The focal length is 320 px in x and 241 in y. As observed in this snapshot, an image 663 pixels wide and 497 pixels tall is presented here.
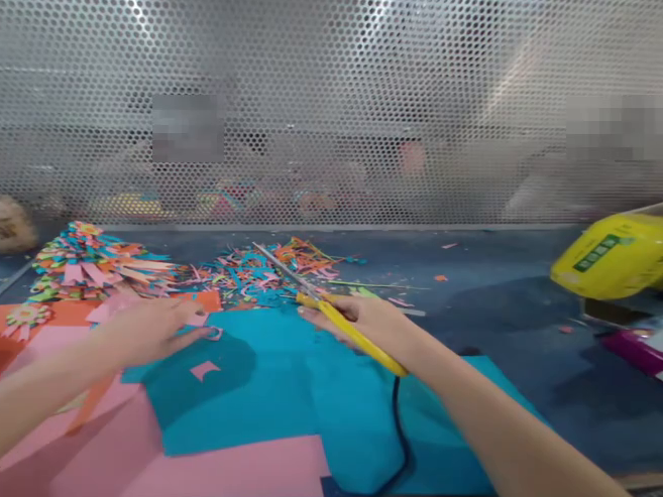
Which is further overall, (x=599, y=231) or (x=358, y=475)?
(x=599, y=231)

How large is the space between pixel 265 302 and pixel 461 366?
0.251 meters

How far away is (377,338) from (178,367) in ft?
0.658

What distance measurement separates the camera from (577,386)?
38.8cm

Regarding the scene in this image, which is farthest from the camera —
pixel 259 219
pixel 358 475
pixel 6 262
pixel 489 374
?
pixel 259 219

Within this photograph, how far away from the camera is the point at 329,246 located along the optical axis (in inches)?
25.28

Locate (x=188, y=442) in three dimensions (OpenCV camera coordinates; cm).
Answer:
(-10.9, 20.3, 20.5)

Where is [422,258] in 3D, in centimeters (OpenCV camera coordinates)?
(16.0, 3.0, 65.3)

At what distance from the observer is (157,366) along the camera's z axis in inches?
10.80

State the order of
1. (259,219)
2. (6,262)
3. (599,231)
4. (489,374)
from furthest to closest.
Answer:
(259,219)
(599,231)
(6,262)
(489,374)

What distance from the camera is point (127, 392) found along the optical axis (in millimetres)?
238

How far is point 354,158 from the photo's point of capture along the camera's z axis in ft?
3.972

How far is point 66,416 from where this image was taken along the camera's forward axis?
0.203 metres

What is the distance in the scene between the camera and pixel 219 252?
0.545 metres

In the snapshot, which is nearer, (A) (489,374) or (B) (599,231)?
(A) (489,374)

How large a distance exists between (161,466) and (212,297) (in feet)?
0.853

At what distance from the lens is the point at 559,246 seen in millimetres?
800

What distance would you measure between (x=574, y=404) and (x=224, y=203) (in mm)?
733

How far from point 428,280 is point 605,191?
0.977 metres

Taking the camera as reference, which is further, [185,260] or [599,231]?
[599,231]

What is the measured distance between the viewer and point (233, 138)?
1094mm

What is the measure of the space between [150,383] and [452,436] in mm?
278

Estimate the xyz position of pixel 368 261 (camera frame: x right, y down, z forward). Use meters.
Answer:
(0.060, 0.034, 0.605)
